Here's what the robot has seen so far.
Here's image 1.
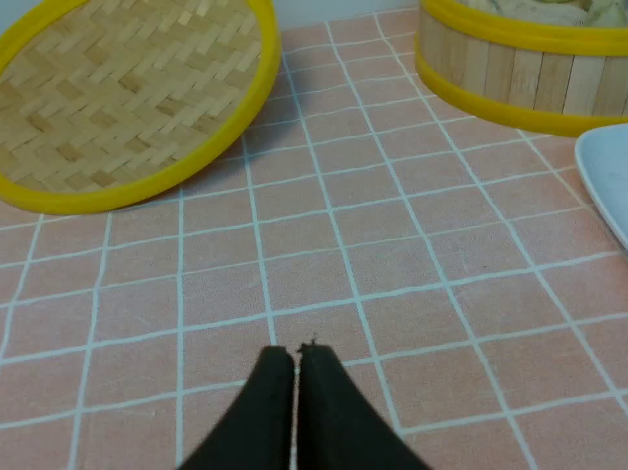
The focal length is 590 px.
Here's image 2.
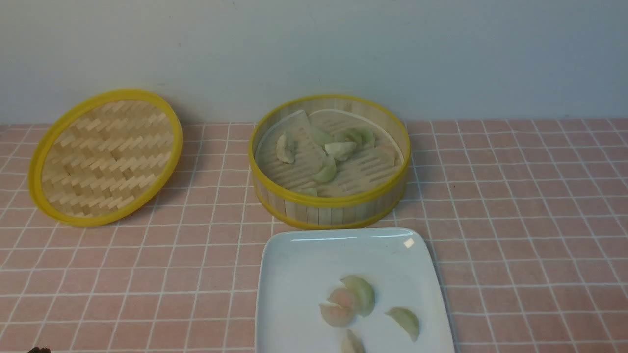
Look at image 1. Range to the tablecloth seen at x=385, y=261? Approximately 33.6 cm.
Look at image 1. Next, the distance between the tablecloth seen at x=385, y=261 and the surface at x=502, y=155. Approximately 12.7 cm.
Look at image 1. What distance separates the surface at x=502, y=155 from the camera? Approximately 40.2 cm.
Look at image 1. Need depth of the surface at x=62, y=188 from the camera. Approximately 40.5 cm.
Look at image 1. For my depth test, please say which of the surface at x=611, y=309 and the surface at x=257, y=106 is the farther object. The surface at x=257, y=106.
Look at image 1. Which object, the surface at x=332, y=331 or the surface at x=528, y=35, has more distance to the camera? The surface at x=528, y=35.
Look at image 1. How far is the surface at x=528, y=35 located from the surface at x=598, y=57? Approximately 4.3 cm.
